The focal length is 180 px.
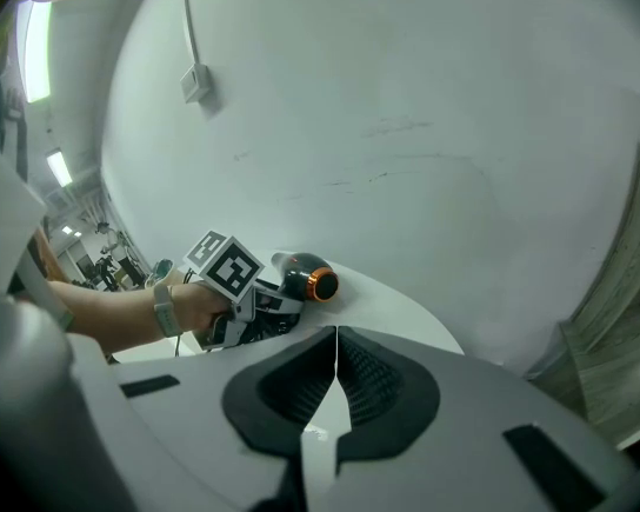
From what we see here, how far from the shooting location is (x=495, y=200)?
0.24 meters

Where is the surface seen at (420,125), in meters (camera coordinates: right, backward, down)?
(0.176, -0.241, -0.235)

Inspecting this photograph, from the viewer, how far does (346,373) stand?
0.299 feet

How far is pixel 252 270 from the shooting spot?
0.24 m

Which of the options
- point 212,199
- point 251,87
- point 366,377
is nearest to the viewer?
point 366,377

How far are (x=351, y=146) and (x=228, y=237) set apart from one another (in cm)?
28.7

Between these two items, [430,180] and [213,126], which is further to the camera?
[213,126]

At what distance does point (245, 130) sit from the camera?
391mm

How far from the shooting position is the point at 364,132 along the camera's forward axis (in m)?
0.29

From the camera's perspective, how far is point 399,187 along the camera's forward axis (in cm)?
32.6

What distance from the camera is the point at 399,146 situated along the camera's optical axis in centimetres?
28.0

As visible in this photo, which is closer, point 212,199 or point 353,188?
point 353,188

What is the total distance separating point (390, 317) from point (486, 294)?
0.34 m

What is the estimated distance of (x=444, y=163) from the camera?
0.26 metres

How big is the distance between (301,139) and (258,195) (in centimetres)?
22.1

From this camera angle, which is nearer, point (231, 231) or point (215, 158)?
point (215, 158)

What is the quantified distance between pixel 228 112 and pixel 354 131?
1.171 ft

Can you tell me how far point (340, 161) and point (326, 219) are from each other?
15.0cm

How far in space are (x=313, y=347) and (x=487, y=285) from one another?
0.51 metres

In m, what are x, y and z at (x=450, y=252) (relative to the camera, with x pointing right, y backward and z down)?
(0.302, -0.350, -0.005)

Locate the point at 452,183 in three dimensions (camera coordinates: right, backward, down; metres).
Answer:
(0.254, -0.271, -0.140)

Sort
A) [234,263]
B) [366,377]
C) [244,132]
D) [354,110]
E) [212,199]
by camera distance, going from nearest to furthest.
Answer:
1. [366,377]
2. [234,263]
3. [354,110]
4. [244,132]
5. [212,199]

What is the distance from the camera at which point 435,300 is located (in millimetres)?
434
